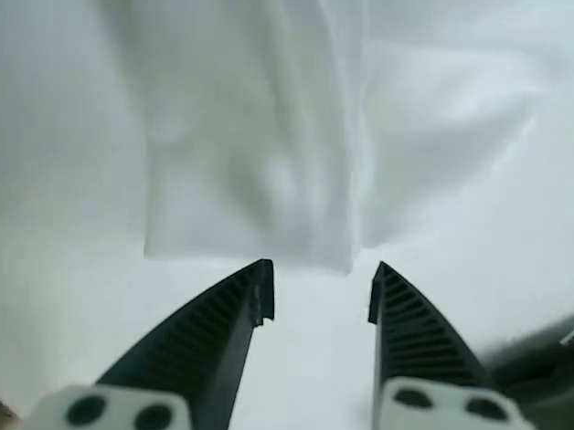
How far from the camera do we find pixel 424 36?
13.1 cm

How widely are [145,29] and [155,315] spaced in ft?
0.34

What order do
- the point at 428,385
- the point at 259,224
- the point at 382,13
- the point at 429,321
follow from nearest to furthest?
1. the point at 428,385
2. the point at 429,321
3. the point at 382,13
4. the point at 259,224

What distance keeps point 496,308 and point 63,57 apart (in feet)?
0.60

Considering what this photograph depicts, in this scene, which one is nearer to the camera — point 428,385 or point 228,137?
point 428,385

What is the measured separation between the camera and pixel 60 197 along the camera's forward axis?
5.85 inches

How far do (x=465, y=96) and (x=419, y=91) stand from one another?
16 mm

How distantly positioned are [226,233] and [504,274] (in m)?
0.11

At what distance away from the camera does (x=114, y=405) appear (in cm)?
7.1

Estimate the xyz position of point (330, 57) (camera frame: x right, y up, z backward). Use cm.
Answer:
(1.4, 5.1, -13.3)

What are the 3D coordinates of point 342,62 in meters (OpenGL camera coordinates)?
(0.018, 0.050, -0.134)

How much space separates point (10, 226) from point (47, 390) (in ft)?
0.25

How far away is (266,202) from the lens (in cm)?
15.0

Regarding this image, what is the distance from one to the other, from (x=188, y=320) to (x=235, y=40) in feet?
0.28

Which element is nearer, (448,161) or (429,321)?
(429,321)

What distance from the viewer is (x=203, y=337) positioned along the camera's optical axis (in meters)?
0.10

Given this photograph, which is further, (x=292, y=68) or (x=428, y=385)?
(x=292, y=68)

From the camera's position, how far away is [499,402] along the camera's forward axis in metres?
0.07

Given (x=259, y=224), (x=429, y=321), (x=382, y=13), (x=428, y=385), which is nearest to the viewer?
(x=428, y=385)

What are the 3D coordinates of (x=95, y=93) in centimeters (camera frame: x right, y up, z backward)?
(-6.2, 4.0, -13.6)

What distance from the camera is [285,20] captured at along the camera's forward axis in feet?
0.42

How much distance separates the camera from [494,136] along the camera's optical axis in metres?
0.14

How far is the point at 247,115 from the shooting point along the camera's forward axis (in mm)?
139
